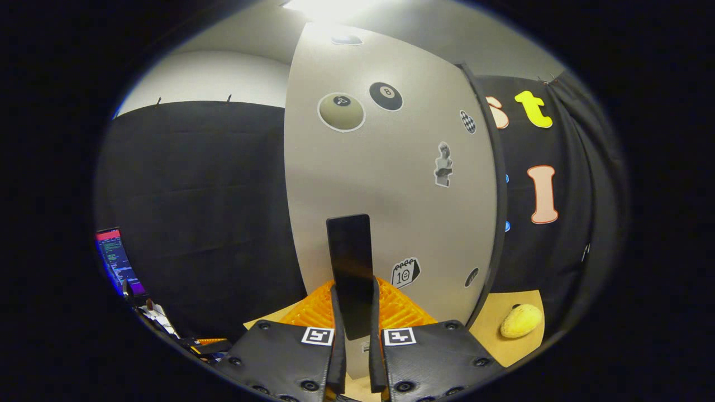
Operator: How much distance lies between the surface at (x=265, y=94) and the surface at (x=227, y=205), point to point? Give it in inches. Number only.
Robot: 39.3
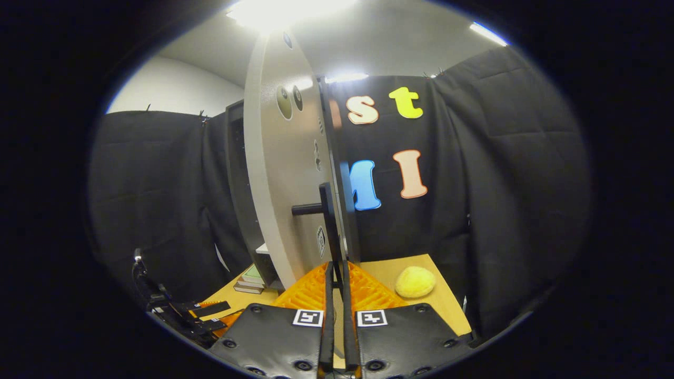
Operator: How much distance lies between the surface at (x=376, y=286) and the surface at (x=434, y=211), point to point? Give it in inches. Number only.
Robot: 39.2
